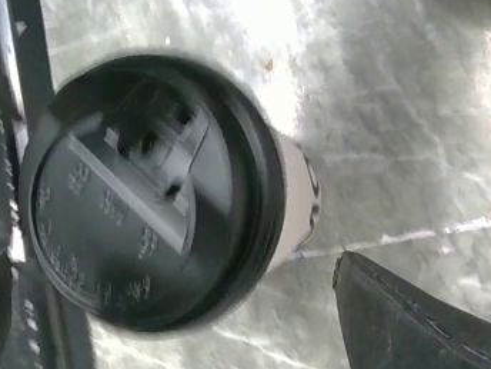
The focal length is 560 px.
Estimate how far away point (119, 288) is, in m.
0.169
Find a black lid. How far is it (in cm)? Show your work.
Pixel: (152, 176)
Edges: (119, 58), (185, 325)
Size in pixels = √((185 − 119)² + (325 − 58)²) = 275 px
Physical size ≈ 8.0 cm
Depth = focal length × physical size / size in pixels = 560 × 8.0 / 275 = 16.3 cm
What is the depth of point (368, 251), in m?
0.252
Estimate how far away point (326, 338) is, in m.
0.260
